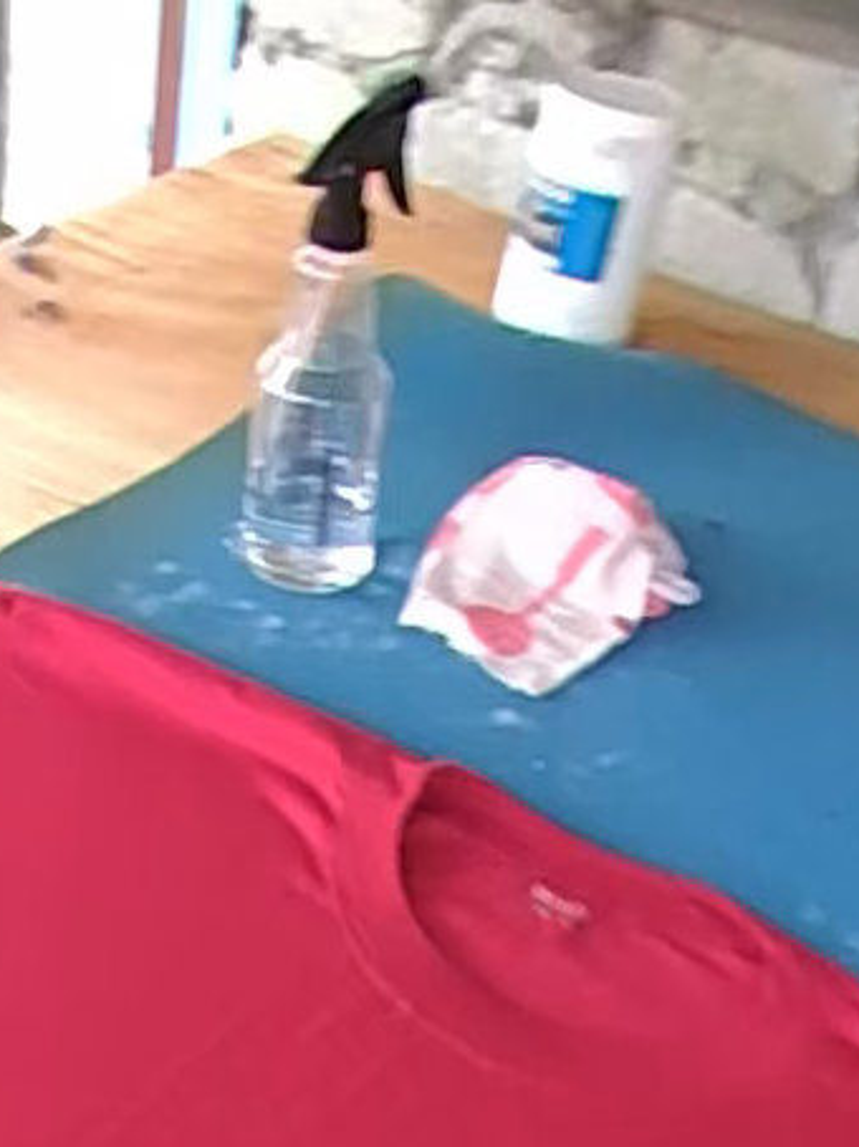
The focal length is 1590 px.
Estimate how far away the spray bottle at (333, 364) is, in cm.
80.2
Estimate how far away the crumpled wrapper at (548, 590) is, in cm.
82.8
